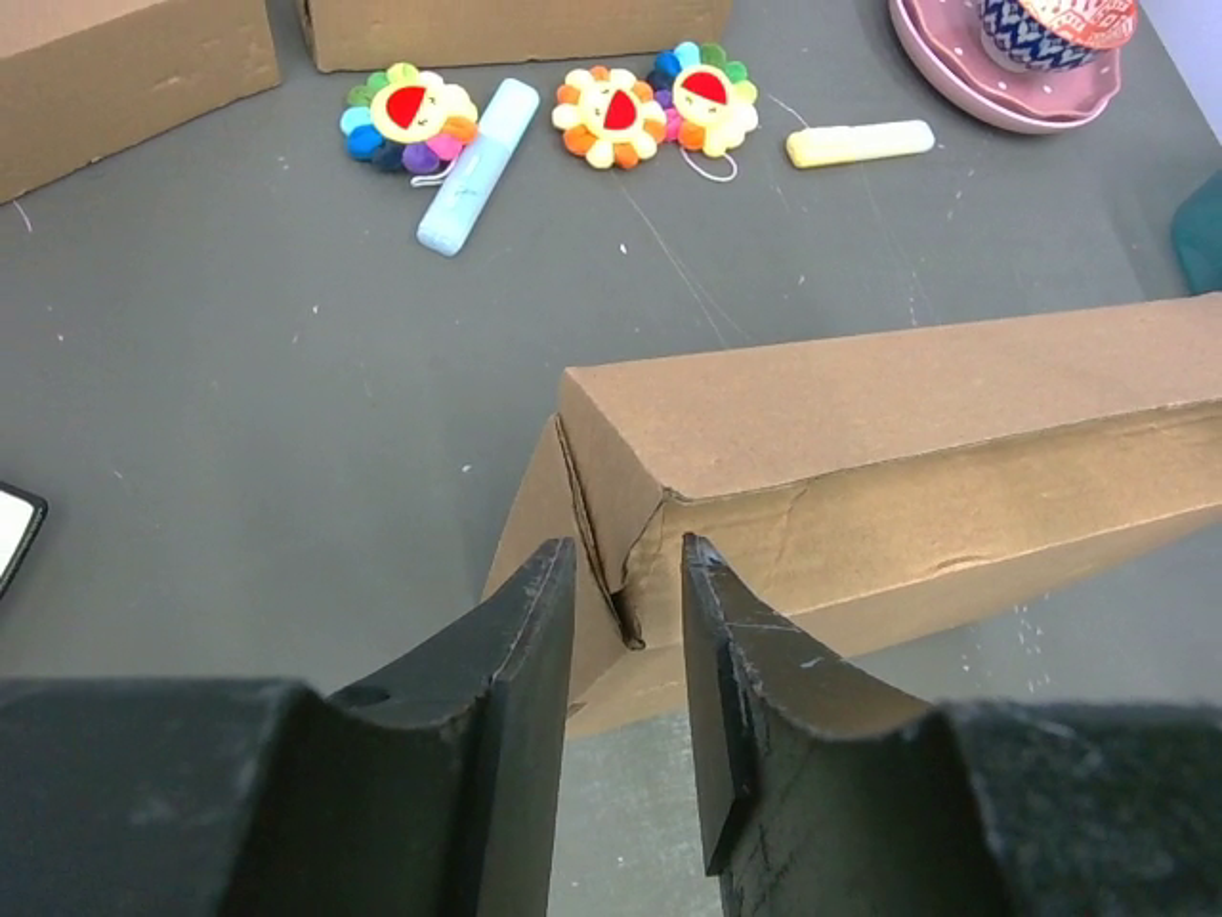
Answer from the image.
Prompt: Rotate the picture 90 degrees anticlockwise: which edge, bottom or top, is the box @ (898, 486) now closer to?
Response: top

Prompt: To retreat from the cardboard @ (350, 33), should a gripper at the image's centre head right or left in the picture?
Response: right

